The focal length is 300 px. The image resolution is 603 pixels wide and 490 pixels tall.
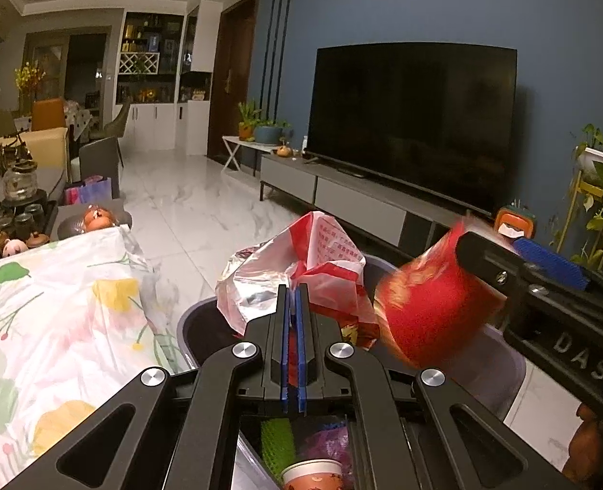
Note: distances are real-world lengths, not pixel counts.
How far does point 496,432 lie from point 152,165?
371.6 cm

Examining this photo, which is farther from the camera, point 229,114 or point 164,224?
point 229,114

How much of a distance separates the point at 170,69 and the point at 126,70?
0.706 m

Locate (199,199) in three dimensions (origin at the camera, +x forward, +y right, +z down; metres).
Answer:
(2.218, -0.812, -0.354)

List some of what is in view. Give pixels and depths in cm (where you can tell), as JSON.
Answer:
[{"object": "red-and-white plastic bag", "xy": [310, 262], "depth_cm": 13.5}, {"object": "floral cloth", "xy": [17, 315]}, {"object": "grey trash bin", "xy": [499, 366], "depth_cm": 19.6}]

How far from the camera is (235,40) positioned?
2977 millimetres

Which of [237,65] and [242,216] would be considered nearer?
[242,216]

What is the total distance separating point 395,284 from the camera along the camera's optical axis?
0.554ft

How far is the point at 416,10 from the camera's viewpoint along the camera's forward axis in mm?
1232

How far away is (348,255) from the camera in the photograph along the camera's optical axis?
0.496 ft

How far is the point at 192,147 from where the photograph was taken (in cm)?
381.9

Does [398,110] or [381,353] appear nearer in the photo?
[381,353]

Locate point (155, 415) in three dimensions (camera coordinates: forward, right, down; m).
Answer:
(0.055, -0.034, 0.042)

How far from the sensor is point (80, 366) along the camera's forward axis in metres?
0.157

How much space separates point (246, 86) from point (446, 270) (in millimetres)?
3417

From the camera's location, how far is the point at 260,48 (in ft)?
8.320

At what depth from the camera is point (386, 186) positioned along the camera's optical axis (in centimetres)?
160.1

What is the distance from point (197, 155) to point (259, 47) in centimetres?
185.5
